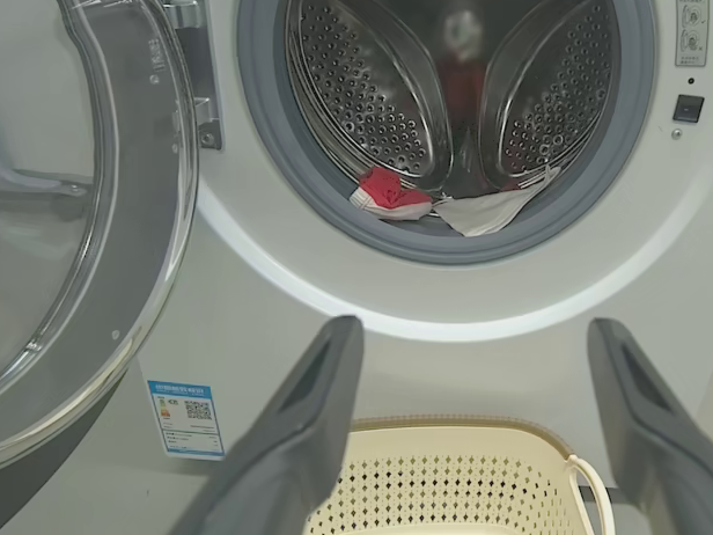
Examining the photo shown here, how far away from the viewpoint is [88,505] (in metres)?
0.614

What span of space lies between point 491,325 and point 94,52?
36.9cm

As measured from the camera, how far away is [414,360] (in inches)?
22.18

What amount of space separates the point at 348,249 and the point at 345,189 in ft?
0.182

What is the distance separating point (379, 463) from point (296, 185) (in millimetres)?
289

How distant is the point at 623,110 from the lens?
41.5 centimetres

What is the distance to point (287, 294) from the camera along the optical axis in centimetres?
55.1

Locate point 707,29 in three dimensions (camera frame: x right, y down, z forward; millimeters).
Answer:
(256, -179, 374)

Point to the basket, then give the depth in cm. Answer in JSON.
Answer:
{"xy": [439, 483], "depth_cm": 58.0}

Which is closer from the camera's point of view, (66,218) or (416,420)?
(66,218)

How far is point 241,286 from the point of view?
0.556 metres

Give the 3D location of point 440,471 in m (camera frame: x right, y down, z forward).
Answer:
(0.086, 0.214, 0.578)

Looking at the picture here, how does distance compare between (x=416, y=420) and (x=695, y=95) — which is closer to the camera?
(x=695, y=95)

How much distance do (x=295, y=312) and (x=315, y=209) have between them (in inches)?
4.06

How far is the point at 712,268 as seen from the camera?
0.445m

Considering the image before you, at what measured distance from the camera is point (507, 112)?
0.760m

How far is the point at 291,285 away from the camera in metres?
0.551
